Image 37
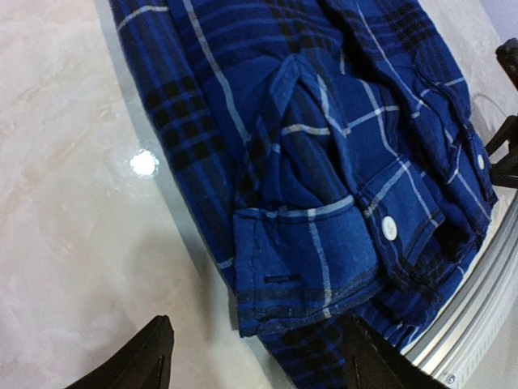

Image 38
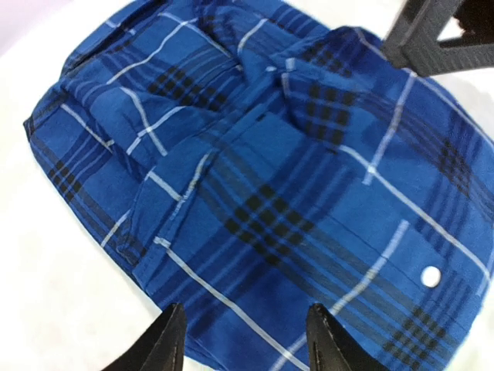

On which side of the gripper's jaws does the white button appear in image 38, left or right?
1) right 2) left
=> 1
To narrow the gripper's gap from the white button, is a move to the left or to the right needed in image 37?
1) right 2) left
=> 1
